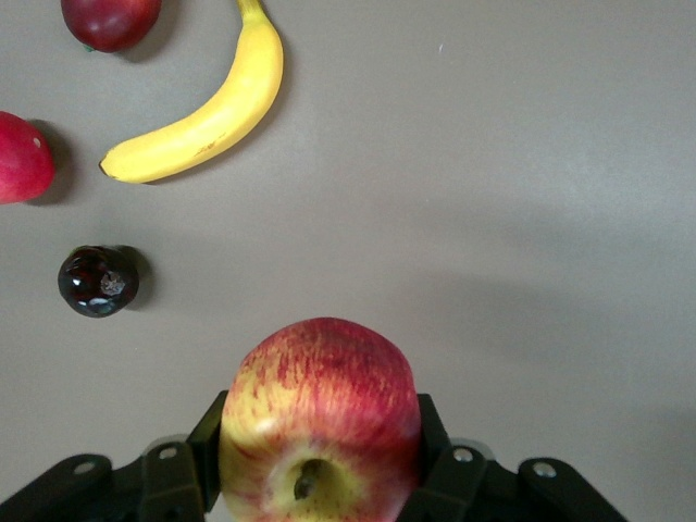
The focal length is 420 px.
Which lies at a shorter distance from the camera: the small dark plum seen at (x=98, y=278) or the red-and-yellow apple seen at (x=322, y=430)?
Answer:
red-and-yellow apple
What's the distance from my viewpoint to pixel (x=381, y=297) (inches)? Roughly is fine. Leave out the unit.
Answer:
15
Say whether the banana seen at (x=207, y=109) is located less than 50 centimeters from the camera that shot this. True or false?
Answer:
True.
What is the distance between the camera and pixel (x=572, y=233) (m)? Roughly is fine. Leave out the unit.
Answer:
0.37
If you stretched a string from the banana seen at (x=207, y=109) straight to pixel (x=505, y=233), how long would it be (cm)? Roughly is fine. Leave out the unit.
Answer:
27
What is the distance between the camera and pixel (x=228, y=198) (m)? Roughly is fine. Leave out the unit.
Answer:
0.38
